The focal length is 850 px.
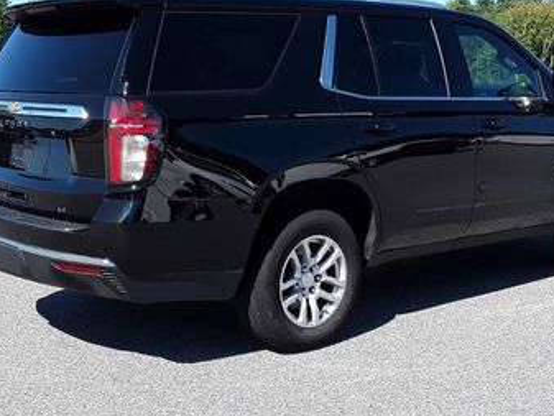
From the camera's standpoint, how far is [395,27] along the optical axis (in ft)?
17.7

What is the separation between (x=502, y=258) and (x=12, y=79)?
15.0ft

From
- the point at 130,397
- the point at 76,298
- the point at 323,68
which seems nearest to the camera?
the point at 130,397

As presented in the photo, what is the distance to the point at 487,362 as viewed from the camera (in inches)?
186

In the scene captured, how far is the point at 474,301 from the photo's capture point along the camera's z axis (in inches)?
238

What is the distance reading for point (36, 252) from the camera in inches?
174

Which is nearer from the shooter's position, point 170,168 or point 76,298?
point 170,168

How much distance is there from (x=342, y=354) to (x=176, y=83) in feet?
5.91

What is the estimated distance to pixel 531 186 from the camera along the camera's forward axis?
6186 millimetres

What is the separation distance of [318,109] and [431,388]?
162 centimetres

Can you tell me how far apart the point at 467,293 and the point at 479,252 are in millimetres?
1672

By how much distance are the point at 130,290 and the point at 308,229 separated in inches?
43.6

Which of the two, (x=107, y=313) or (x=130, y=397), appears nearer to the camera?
(x=130, y=397)

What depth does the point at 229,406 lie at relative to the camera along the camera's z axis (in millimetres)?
4027

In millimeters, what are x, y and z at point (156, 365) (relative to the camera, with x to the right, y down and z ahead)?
(-649, 853, 4574)

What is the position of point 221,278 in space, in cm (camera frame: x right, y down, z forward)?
(-29, 37, 443)

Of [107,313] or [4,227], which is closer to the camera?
[4,227]

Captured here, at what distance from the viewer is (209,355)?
187 inches

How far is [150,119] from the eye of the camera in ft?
13.4

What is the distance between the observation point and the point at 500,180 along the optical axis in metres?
5.90

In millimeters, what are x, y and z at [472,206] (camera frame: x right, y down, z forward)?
(1299, -10, 5730)

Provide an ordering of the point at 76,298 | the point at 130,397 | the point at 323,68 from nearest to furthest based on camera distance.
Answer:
the point at 130,397, the point at 323,68, the point at 76,298

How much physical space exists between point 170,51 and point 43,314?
2160 mm
